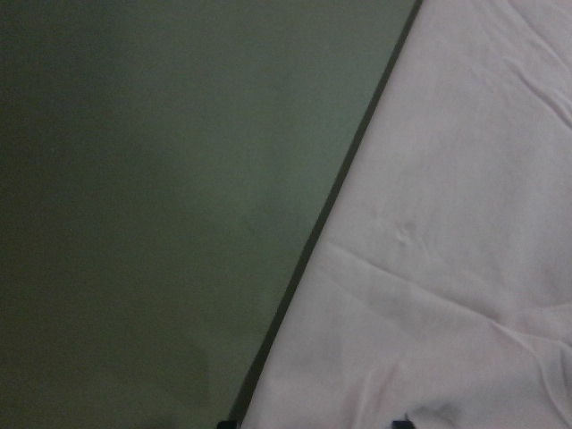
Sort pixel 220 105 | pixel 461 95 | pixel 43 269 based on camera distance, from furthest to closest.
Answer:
1. pixel 461 95
2. pixel 220 105
3. pixel 43 269

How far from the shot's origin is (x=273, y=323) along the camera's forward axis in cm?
18.0

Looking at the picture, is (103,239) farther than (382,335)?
No

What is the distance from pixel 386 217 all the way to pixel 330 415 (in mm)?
92

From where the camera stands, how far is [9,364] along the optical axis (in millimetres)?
156

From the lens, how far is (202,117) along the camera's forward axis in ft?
0.59

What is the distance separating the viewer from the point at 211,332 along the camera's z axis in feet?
0.57

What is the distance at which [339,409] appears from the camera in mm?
185

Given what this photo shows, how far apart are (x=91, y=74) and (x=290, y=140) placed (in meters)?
0.09

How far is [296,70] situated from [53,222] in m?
0.12

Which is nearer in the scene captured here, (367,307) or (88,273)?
(88,273)

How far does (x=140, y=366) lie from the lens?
167 millimetres

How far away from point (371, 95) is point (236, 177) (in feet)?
0.25

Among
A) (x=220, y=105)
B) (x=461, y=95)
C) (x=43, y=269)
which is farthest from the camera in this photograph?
(x=461, y=95)

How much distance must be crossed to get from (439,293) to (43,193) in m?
0.18

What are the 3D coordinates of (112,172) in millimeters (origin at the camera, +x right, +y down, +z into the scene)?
(-71, -18, 169)

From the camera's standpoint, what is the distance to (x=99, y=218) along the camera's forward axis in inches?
6.55

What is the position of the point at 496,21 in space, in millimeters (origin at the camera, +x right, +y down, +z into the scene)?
(110, -102, 216)

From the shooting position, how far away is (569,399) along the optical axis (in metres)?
0.21

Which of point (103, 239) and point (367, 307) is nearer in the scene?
point (103, 239)

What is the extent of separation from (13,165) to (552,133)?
0.26 metres

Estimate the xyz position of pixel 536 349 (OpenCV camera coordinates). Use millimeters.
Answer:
(125, 66, 207)

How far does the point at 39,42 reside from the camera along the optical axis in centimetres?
16.5
